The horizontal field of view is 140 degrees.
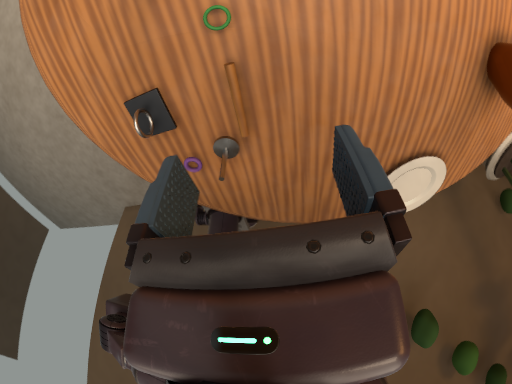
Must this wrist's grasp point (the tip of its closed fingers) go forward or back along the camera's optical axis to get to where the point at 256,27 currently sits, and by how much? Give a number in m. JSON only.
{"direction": "forward", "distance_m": 0.103}

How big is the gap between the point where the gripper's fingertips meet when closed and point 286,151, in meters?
0.298

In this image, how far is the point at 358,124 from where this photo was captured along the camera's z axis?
0.357 m

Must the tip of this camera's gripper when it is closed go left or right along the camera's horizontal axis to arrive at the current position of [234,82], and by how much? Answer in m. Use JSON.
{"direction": "left", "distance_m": 0.034}

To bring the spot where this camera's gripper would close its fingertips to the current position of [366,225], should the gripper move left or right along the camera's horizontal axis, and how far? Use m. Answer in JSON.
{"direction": "right", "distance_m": 0.034}

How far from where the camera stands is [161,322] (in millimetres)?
53

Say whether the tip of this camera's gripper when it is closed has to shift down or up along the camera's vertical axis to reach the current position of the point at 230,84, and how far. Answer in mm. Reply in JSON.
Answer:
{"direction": "up", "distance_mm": 145}

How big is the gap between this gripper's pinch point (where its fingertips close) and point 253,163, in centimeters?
31.4

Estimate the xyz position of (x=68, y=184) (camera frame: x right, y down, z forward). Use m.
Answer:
(-2.252, -0.090, 1.812)

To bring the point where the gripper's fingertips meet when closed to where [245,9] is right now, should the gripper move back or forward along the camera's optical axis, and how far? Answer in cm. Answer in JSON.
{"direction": "forward", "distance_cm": 8.1}

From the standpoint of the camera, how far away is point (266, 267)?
6.0cm

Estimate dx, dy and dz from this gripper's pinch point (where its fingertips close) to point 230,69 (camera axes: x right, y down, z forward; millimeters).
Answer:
(-39, -161, 141)

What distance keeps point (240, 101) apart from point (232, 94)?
1.8cm

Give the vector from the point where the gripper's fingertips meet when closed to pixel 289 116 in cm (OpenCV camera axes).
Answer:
(5.8, -11.5, 22.2)

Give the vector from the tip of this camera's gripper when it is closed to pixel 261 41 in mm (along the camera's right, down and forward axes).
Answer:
(7, -199, 120)

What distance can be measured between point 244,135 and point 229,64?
0.132m

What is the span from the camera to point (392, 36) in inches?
8.53

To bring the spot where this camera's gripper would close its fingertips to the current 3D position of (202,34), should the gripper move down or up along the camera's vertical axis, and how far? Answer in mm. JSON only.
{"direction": "up", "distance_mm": 209}

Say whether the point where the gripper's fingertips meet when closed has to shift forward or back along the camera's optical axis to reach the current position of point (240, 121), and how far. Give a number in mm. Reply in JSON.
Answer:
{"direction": "forward", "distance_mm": 214}
